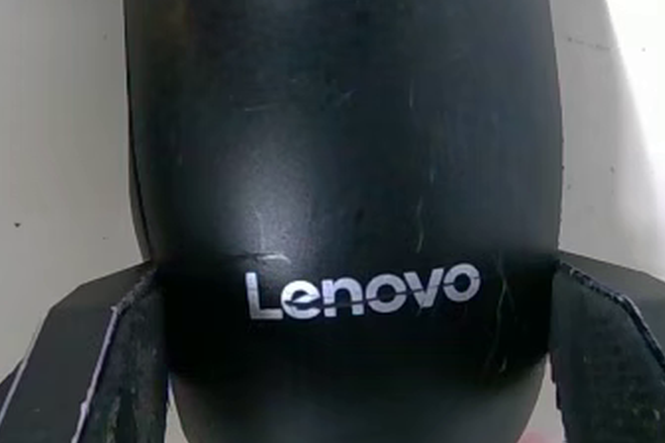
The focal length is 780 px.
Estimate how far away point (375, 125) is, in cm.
8.7
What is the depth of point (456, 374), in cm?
8.6
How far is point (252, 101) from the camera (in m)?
0.089
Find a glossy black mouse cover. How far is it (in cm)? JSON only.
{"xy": [345, 84], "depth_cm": 8.8}
